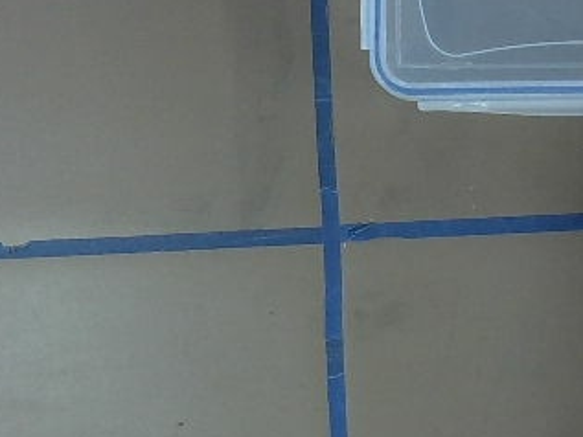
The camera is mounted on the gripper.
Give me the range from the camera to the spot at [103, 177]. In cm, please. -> 49.2 cm
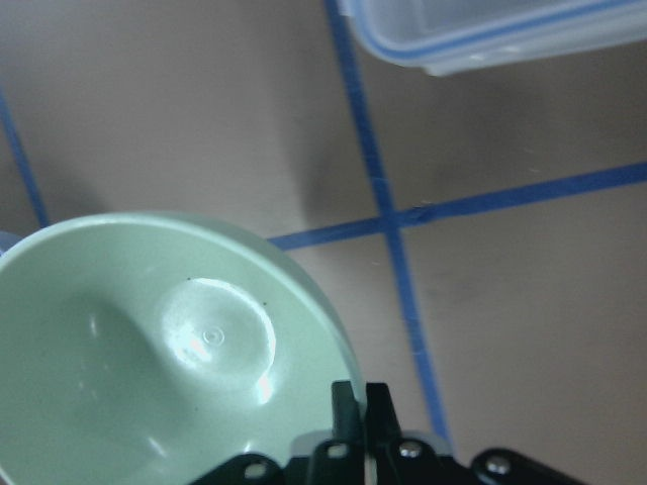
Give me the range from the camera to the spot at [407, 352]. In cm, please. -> 29.6 cm
